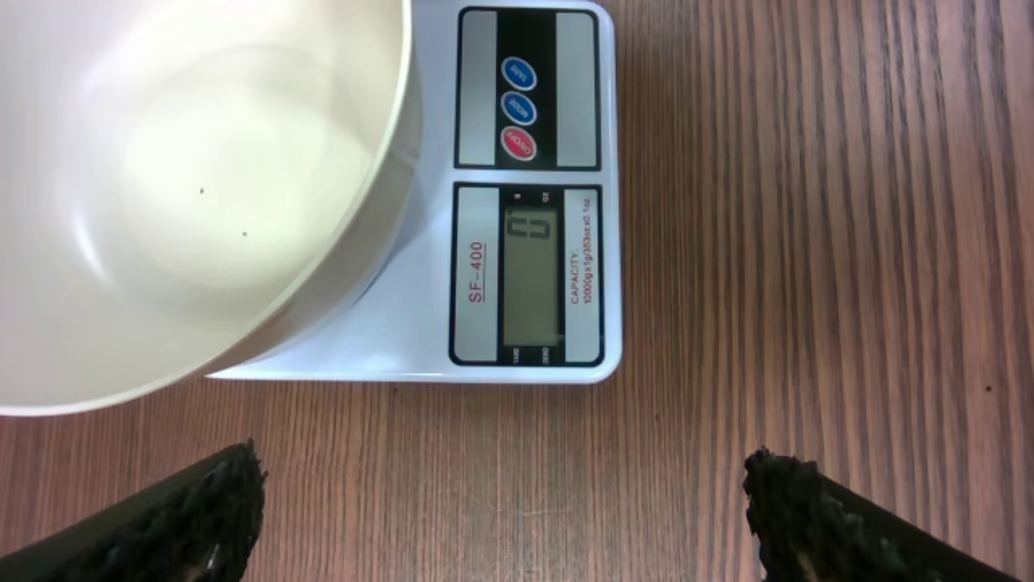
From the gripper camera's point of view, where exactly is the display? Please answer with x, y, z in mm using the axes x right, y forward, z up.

(4, 195, 26)

